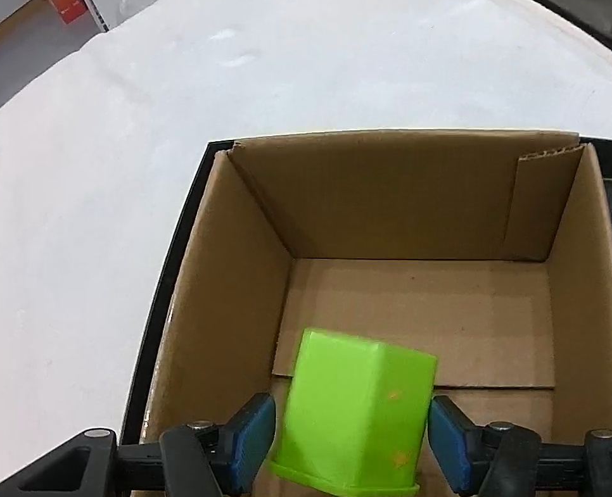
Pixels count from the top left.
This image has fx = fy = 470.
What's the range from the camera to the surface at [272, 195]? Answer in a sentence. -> The surface at [272, 195] lies at roughly 214 mm from the camera.
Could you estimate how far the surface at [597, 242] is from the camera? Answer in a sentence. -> The range from the camera to the surface at [597, 242] is 143 mm.
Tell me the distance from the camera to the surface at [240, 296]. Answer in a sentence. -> Measured from the camera, the surface at [240, 296] is 207 mm away.
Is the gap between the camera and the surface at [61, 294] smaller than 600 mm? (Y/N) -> Y
